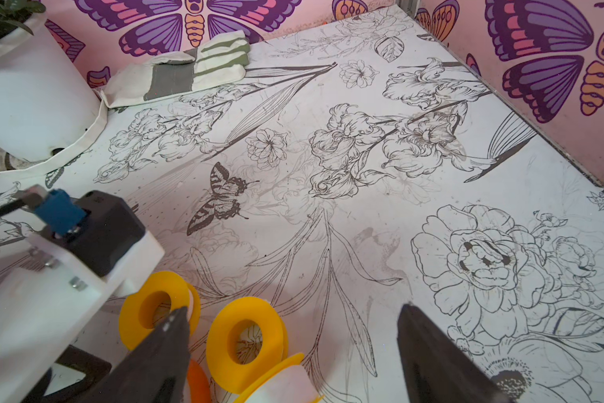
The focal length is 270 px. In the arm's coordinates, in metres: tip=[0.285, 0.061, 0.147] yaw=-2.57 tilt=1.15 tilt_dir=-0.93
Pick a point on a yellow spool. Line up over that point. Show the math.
Yellow spool: pixel (249, 310)
Going straight down, the gripper lands at: (321, 366)
Gap right in the picture ≈ -0.053 m
Gap up in the picture ≈ 0.032 m
Picture right, in the arm's axes = (cos(yaw), sin(yaw)) = (cos(-2.57), sin(-2.57)) = (-0.841, -0.541)
Picture up, in the arm's axes = (-sin(yaw), cos(yaw)) = (0.541, -0.841)
Move = gap right · picture right + gap up · picture up = -0.053 · (-0.841, -0.541) + 0.032 · (0.541, -0.841) = (0.062, 0.002) m
Goal = tip + move = (0.285, 0.061) + (0.062, 0.002) = (0.347, 0.063) m
Distance to move = √(0.062² + 0.002²) = 0.062 m
Lined up before the move (within 0.02 m)? 0.062 ≥ 0.02, so no
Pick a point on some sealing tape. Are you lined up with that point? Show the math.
Sealing tape: pixel (164, 287)
Going straight down, the gripper lands at: (321, 366)
Gap right in the picture ≈ -0.130 m
Gap up in the picture ≈ 0.050 m
Picture right, in the arm's axes = (cos(yaw), sin(yaw)) = (cos(-2.57), sin(-2.57)) = (-0.841, -0.541)
Picture up, in the arm's axes = (-sin(yaw), cos(yaw)) = (0.541, -0.841)
Move = gap right · picture right + gap up · picture up = -0.130 · (-0.841, -0.541) + 0.050 · (0.541, -0.841) = (0.136, 0.028) m
Goal = tip + move = (0.285, 0.061) + (0.136, 0.028) = (0.421, 0.089) m
Distance to move = √(0.136² + 0.028²) = 0.139 m
Lined up (within 0.02 m)? 0.139 ≥ 0.02, so no
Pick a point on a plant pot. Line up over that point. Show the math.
Plant pot: pixel (25, 99)
Going straight down, the gripper lands at: (321, 366)
Gap right in the picture ≈ -0.333 m
Gap up in the picture ≈ 0.239 m
Picture right, in the arm's axes = (cos(yaw), sin(yaw)) = (cos(-2.57), sin(-2.57)) = (-0.841, -0.541)
Picture up, in the arm's axes = (-sin(yaw), cos(yaw)) = (0.541, -0.841)
Move = gap right · picture right + gap up · picture up = -0.333 · (-0.841, -0.541) + 0.239 · (0.541, -0.841) = (0.409, -0.021) m
Goal = tip + move = (0.285, 0.061) + (0.409, -0.021) = (0.694, 0.040) m
Distance to move = √(0.409² + (-0.021)²) = 0.410 m
Lined up before the move (within 0.02 m)? 0.410 ≥ 0.02, so no
